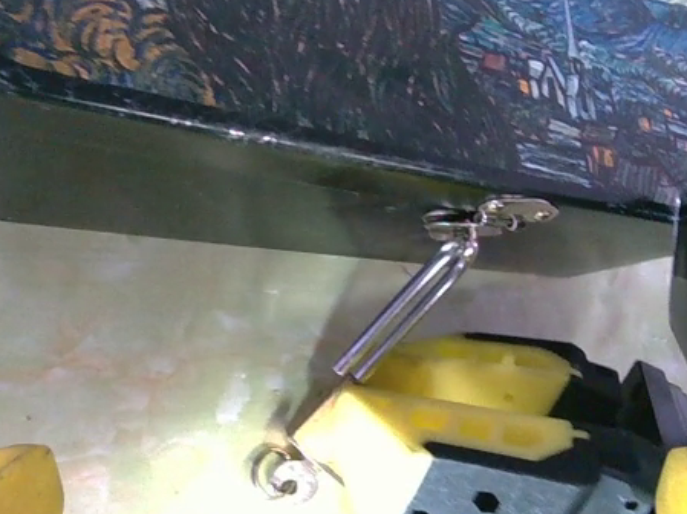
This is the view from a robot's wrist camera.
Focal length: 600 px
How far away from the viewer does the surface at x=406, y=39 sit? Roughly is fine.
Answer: 0.13 m
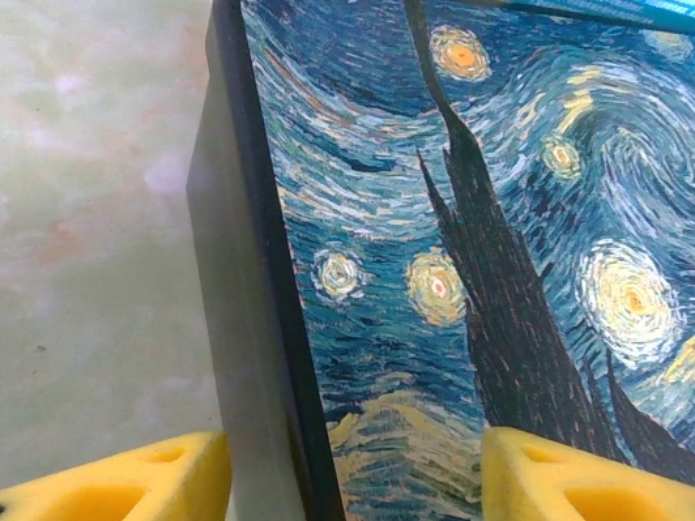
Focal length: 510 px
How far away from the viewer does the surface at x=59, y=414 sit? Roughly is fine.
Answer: 0.14 m
